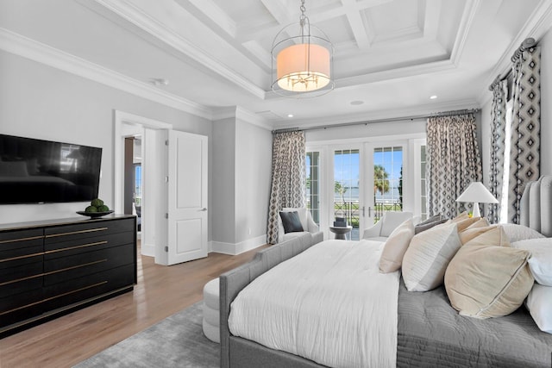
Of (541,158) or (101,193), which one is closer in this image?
(541,158)

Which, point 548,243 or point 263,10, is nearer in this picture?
point 548,243

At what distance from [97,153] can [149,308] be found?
6.20 ft

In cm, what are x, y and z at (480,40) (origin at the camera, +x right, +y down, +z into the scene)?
(201, -141, 281)

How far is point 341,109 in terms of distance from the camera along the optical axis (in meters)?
5.19

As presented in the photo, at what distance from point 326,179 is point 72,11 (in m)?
4.70

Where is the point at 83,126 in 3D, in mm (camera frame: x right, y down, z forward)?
(-2262, -678, 3363)

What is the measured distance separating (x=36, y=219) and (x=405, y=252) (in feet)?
11.4

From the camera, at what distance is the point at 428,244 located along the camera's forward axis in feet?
5.91

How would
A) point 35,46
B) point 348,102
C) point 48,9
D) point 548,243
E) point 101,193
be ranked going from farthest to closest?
1. point 348,102
2. point 101,193
3. point 35,46
4. point 48,9
5. point 548,243

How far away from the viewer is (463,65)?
3.37 m

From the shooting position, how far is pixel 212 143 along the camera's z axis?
213 inches

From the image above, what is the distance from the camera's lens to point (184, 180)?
4676mm

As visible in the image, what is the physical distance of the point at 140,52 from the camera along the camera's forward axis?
9.91ft

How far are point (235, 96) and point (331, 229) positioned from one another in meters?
2.66

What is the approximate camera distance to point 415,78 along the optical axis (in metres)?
3.72

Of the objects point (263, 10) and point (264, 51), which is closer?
point (263, 10)

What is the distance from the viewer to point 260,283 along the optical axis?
1.79 meters

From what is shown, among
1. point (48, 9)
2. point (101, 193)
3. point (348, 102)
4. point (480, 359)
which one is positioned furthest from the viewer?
point (348, 102)

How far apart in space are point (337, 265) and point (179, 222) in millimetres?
3168

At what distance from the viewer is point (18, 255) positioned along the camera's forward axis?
7.88 ft

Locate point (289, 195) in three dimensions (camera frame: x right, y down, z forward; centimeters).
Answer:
(28, 23, 597)

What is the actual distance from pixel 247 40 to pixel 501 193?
135 inches
